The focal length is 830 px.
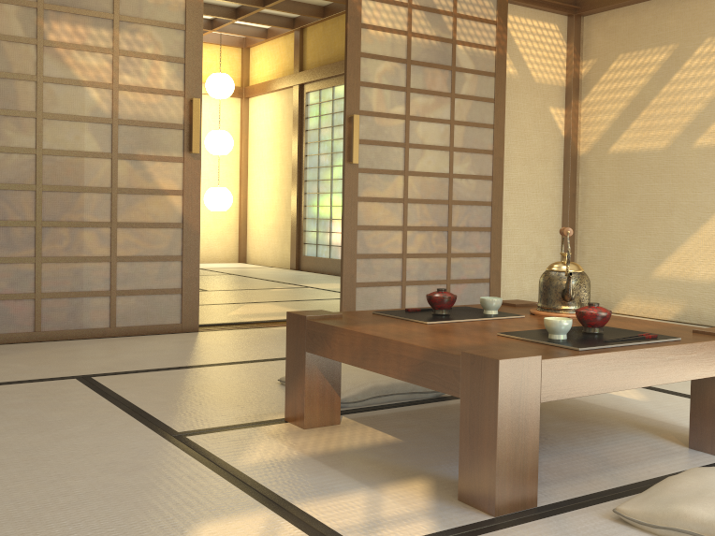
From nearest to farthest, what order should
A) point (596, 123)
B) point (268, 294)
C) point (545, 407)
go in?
1. point (545, 407)
2. point (596, 123)
3. point (268, 294)

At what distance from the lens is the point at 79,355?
150 inches

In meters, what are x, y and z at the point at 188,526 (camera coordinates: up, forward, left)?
(-0.54, 1.77, 0.35)

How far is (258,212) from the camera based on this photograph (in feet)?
36.0

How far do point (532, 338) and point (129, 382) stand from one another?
173 cm

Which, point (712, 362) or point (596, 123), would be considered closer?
point (712, 362)

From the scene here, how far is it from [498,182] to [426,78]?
0.93m

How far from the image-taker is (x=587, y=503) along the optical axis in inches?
76.0

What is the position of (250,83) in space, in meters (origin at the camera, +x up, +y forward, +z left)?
(2.48, 11.15, 1.44)

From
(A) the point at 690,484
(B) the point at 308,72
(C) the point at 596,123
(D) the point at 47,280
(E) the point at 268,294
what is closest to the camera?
(A) the point at 690,484

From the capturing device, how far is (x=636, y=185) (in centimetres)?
585

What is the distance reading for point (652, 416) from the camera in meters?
2.80

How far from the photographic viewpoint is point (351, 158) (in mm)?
5150

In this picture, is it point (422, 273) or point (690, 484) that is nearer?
point (690, 484)

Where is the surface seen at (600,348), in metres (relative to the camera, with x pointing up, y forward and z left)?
(-0.20, 2.06, -0.61)

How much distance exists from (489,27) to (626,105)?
3.80 feet

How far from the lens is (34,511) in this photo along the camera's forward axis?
185 centimetres

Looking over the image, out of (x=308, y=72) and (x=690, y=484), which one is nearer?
(x=690, y=484)

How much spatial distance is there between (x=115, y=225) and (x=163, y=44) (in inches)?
39.9

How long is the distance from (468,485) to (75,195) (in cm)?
305

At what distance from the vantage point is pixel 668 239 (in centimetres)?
564

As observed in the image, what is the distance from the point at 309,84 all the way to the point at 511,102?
167 inches

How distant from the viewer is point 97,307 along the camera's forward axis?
4.39 m
